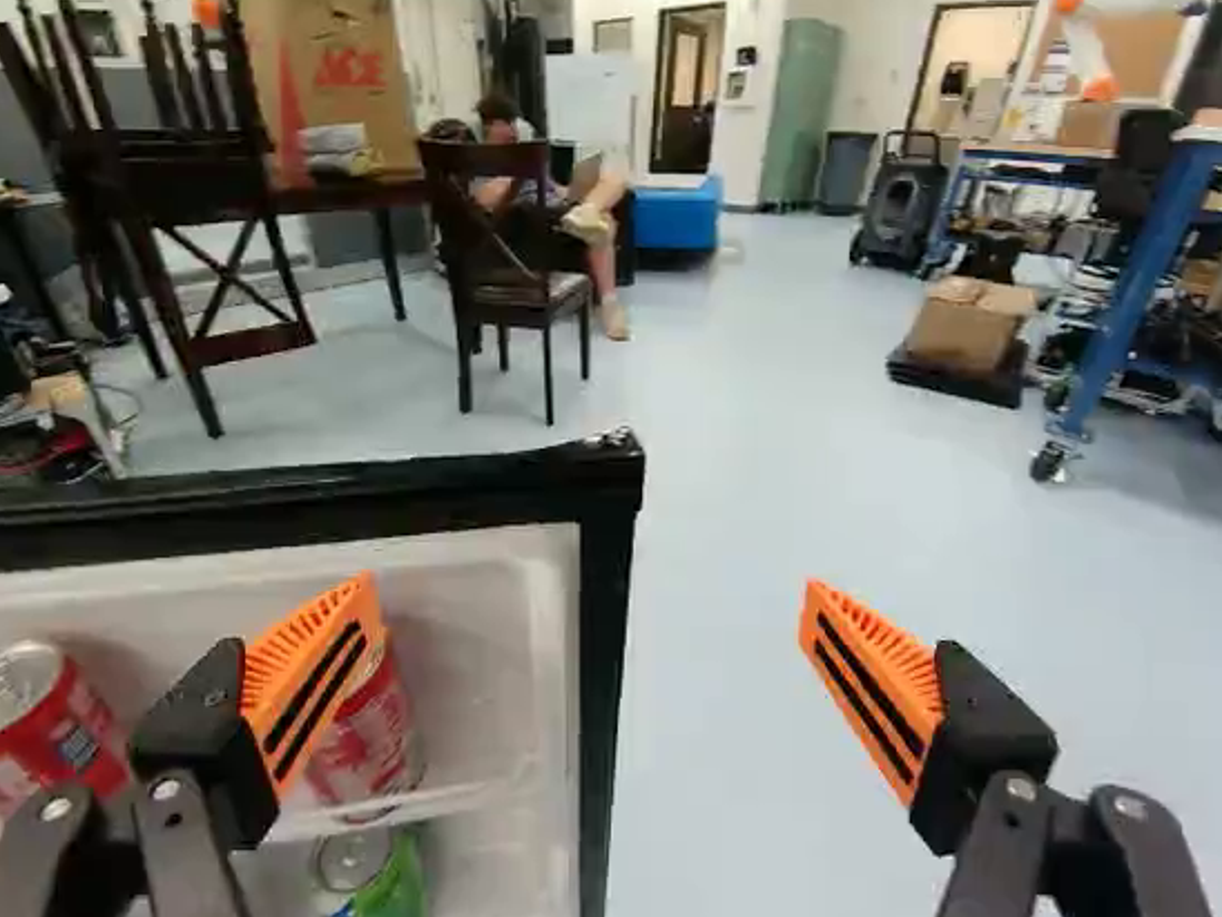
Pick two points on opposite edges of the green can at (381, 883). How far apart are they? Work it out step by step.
Physical size ≈ 6.6 cm
Endpoints: (316, 893), (422, 878)
Size in the image = √((422 − 316)² + (893 − 878)²) = 107 px
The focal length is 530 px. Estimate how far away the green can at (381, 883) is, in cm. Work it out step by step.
Depth = focal length × physical size ÷ size in the image = 530 × 6.6 ÷ 107 = 32.7 cm
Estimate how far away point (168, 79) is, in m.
1.41
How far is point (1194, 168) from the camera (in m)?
1.28
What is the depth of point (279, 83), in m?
1.91
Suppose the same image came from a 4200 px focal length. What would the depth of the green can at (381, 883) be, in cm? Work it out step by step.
Depth = focal length × physical size ÷ size in the image = 4200 × 6.6 ÷ 107 = 259.1 cm
